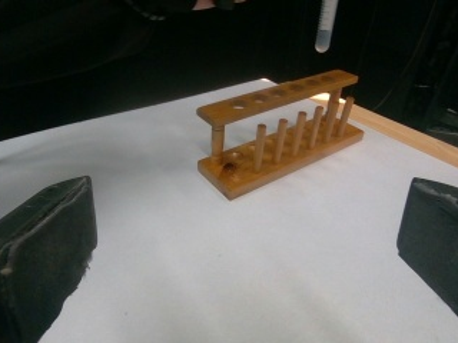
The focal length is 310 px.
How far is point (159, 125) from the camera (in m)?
0.48
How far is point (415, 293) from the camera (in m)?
0.25
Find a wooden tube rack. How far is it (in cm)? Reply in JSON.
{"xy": [245, 167], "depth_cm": 36.5}
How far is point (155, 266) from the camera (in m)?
0.27
